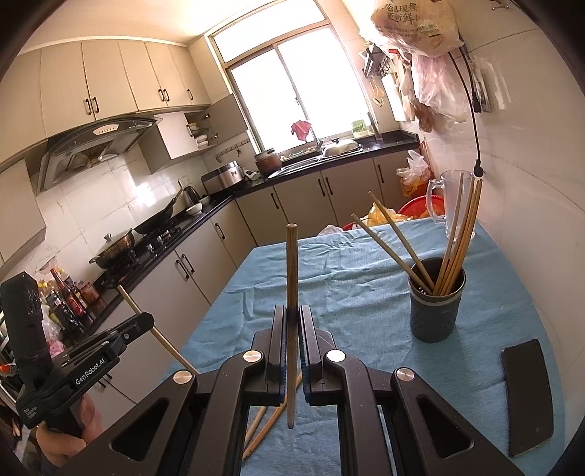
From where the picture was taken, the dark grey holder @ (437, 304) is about 22.1 centimetres away.
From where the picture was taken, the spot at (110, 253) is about 92.9 centimetres away.
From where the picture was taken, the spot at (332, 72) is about 148.8 centimetres away.
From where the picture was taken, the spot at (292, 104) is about 177.4 centimetres away.
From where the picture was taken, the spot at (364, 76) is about 136.2 centimetres away.
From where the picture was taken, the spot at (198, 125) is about 193.6 centimetres away.
